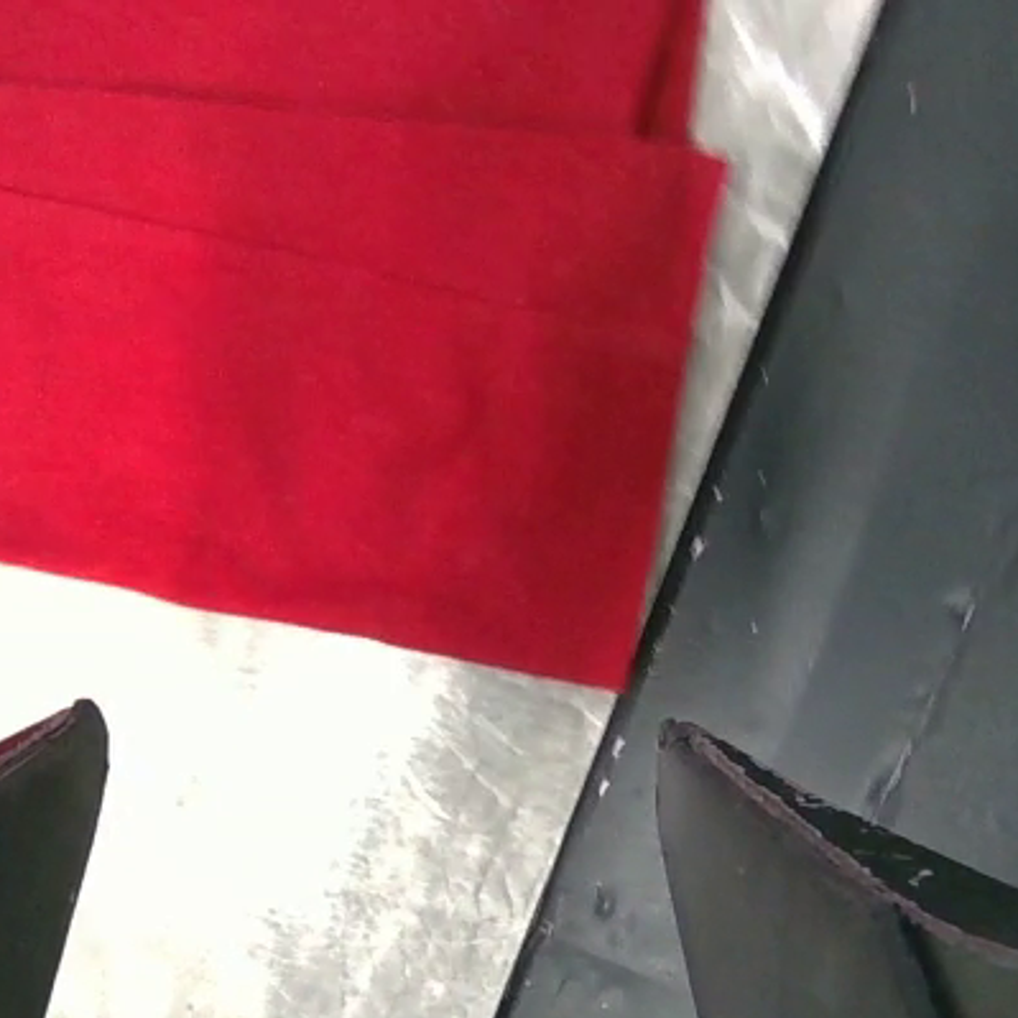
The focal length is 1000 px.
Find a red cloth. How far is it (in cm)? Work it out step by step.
Position in the image: (338, 371)
Opposite edges: (77, 572), (165, 95)
Size in pixels = √((165 - 77)² + (572 - 95)²) = 485 px
Physical size ≈ 12.3 cm
Depth = focal length · physical size / size in pixels = 1000 · 12.3 / 485 = 25.4 cm
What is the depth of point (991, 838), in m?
0.228
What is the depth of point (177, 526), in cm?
26.3
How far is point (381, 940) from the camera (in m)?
0.273
